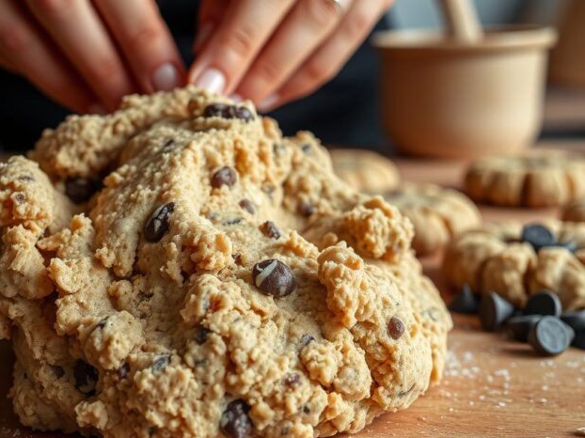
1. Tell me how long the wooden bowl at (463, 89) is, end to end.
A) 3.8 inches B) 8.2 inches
A)
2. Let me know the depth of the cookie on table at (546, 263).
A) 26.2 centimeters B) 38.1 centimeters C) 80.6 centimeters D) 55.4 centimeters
D)
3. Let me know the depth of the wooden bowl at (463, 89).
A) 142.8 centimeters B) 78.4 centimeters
B)
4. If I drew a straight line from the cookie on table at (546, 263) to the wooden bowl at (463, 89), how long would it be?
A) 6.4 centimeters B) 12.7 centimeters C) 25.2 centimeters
C)
